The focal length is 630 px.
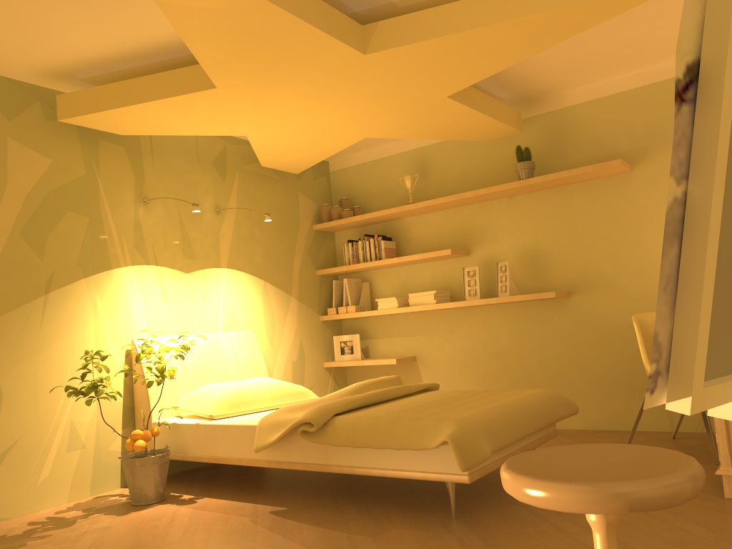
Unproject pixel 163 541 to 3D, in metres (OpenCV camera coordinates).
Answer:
(-0.86, 1.14, 2.70)

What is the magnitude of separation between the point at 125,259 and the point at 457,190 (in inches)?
101

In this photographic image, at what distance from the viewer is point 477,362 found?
494 centimetres

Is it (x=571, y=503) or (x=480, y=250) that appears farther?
(x=480, y=250)

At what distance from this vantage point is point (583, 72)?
13.8 feet

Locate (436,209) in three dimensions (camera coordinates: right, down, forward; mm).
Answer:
(562, -522, 5063)

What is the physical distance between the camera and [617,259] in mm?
4340

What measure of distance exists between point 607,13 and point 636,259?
1.92m

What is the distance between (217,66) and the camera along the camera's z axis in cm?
308

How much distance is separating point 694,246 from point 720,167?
0.21ft

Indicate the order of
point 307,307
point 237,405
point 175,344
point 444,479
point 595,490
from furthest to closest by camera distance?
point 307,307, point 175,344, point 237,405, point 444,479, point 595,490

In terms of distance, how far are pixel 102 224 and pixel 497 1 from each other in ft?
8.65

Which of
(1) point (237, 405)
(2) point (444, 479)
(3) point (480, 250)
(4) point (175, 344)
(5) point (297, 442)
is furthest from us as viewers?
(3) point (480, 250)

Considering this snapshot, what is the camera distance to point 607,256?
4.38 m

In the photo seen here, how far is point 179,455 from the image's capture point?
3625 millimetres

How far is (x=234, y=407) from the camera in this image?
12.1 ft

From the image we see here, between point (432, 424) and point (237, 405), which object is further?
point (237, 405)

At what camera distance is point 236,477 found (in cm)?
385

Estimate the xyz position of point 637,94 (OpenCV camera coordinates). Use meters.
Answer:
(1.84, -1.22, 4.29)

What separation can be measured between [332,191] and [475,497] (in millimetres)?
3491

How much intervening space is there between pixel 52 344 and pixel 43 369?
146 millimetres

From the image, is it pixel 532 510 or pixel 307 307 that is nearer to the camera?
pixel 532 510

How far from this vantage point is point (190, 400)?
386 centimetres
